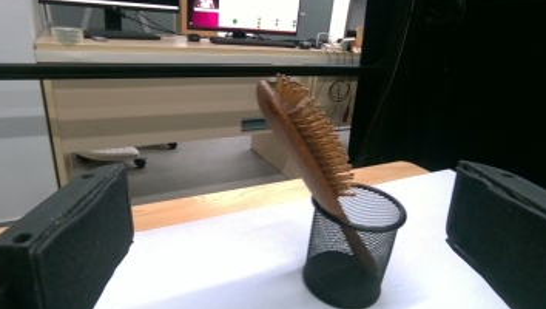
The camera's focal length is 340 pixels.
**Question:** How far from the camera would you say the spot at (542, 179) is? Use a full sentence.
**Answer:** Relative to the camera, the spot at (542, 179) sits at a depth of 125.7 cm.

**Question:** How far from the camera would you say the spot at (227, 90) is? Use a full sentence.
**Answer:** Relative to the camera, the spot at (227, 90) sits at a depth of 152.4 cm.

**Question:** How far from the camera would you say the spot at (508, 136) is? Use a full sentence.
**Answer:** Relative to the camera, the spot at (508, 136) sits at a depth of 133.3 cm.

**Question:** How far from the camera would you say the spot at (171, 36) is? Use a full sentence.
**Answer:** Relative to the camera, the spot at (171, 36) sits at a depth of 165.7 cm.

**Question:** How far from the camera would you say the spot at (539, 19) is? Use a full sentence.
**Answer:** Relative to the camera, the spot at (539, 19) sits at a depth of 117.7 cm.

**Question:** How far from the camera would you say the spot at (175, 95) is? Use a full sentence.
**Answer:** Relative to the camera, the spot at (175, 95) sits at a depth of 141.3 cm.

